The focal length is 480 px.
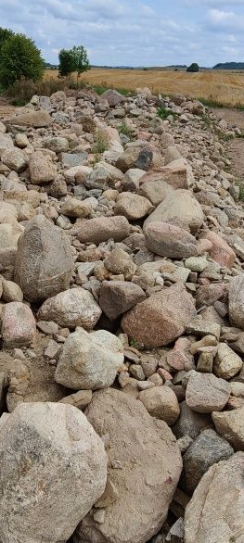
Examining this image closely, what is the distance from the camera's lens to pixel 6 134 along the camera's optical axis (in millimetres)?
9905

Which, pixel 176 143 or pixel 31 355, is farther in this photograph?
pixel 176 143

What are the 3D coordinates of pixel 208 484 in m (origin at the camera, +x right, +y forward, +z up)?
(0.50, 2.97, -1.23)

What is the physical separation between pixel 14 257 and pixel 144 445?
238 cm

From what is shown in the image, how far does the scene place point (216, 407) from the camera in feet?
11.1

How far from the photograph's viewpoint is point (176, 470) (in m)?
3.14

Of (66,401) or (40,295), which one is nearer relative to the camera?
(66,401)

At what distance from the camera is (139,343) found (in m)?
4.16

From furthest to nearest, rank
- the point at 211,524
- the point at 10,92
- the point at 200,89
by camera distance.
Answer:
the point at 200,89
the point at 10,92
the point at 211,524

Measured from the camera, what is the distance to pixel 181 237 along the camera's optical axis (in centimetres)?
534

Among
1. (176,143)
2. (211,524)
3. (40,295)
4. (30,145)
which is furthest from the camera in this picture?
(176,143)

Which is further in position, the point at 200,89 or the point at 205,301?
the point at 200,89

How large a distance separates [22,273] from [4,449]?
6.65 ft

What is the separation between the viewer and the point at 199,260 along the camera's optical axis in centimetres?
518

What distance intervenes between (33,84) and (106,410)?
17561 millimetres

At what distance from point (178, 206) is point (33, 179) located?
2514 millimetres

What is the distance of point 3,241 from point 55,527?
319cm

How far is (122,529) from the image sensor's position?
282 centimetres

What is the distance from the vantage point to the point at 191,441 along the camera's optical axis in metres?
3.36

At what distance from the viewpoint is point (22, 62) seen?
24047mm

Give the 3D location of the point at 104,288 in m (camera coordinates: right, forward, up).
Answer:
(-0.16, 4.37, -0.15)

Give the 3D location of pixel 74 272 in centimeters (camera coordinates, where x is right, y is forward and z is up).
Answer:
(-48, 491, -1)

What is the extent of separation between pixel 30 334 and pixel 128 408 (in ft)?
3.38
